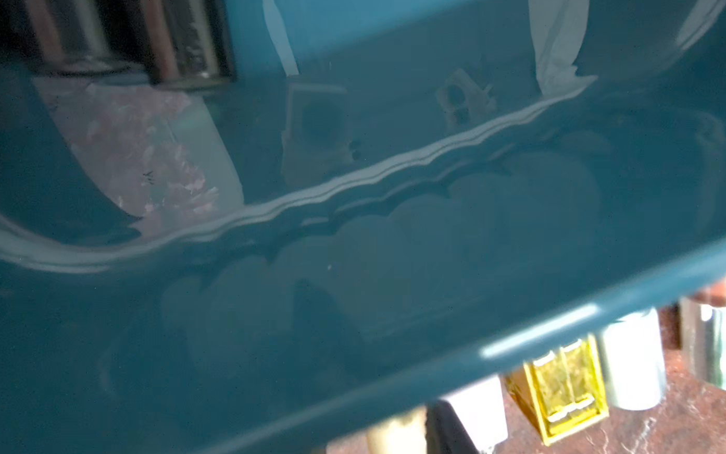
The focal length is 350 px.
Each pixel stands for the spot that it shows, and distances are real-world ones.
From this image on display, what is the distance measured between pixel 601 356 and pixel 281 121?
11.4cm

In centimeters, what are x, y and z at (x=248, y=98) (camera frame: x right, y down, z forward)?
(-2.9, -3.1, 9.0)

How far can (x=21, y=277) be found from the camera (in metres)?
0.085

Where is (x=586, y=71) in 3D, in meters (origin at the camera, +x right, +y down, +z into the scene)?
(0.064, -0.042, 0.098)

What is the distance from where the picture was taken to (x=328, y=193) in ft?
0.316

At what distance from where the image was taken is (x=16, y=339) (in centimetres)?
7.1

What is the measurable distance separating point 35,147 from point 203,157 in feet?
0.123

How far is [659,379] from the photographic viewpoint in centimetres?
10.5

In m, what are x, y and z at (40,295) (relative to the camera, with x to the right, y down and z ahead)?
(-0.074, 0.015, 0.083)

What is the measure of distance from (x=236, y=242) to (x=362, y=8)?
0.065 m

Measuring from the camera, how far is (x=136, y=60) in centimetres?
7.6

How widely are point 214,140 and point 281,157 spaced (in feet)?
0.055

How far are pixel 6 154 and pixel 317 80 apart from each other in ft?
0.246

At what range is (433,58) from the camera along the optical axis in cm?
9.3

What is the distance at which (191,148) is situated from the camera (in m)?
0.091

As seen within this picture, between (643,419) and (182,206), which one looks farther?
(643,419)

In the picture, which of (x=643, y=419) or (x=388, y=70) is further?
(x=643, y=419)

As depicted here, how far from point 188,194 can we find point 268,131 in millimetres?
26

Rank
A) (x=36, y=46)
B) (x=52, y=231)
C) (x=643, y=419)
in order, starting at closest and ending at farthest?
(x=36, y=46)
(x=52, y=231)
(x=643, y=419)

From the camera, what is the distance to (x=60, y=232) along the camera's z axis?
90mm

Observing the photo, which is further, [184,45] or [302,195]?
[302,195]

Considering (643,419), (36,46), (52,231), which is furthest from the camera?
(643,419)

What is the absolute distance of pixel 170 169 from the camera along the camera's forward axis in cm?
9.1
